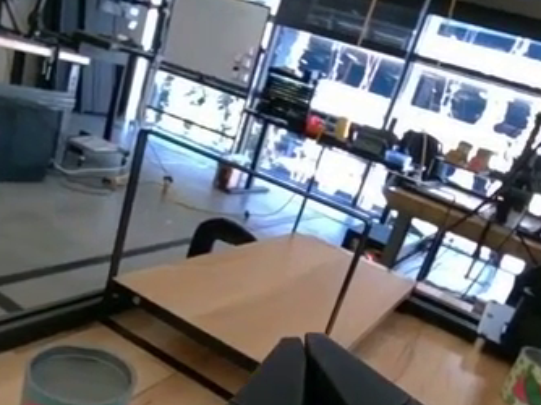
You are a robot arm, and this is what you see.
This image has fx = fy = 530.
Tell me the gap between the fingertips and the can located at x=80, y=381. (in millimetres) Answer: 241 mm in a straight line.
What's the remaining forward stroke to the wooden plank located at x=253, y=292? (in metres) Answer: The wooden plank located at x=253, y=292: 0.400 m.
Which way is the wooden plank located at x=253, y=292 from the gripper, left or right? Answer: It's left for the wooden plank located at x=253, y=292.
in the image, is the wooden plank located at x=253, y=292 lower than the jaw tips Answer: No.
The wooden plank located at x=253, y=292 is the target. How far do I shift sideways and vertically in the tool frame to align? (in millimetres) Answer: Move 11 mm to the left and 153 mm down.
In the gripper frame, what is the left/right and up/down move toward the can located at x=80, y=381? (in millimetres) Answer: The sideways and vertical offset from the gripper's axis to the can located at x=80, y=381 is 115 mm to the left and 117 mm down.
